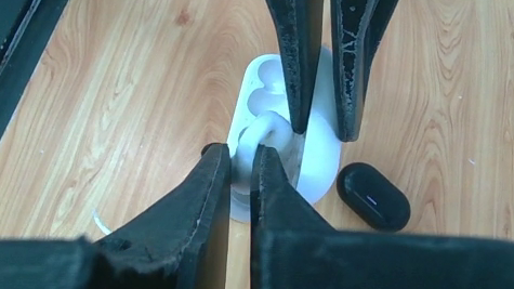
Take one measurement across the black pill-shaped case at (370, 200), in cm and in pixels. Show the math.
Physical size ≈ 3.8 cm
Edges: (358, 214), (389, 180)
Apparent size = √((389 − 358)² + (214 − 180)²) = 46 px
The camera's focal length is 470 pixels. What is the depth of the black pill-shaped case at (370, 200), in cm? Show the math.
Distance = focal length × physical size / apparent size = 470 × 3.8 / 46 = 38.8 cm
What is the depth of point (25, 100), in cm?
41.6
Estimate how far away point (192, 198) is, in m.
0.099
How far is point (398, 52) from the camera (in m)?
0.465
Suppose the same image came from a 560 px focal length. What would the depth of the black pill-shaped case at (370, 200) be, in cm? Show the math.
Distance = focal length × physical size / apparent size = 560 × 3.8 / 46 = 46.3 cm
